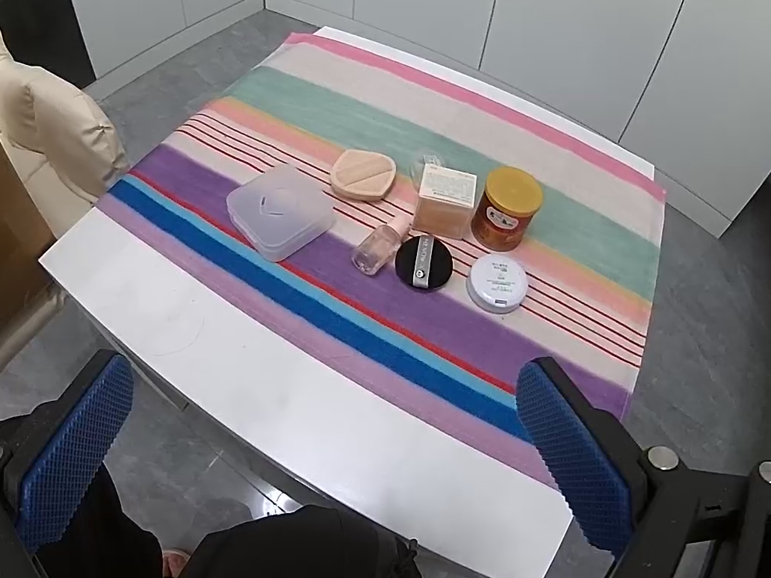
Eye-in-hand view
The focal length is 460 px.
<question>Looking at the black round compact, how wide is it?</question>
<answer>~5.3cm</answer>
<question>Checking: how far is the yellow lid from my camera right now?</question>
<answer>~39.9cm</answer>
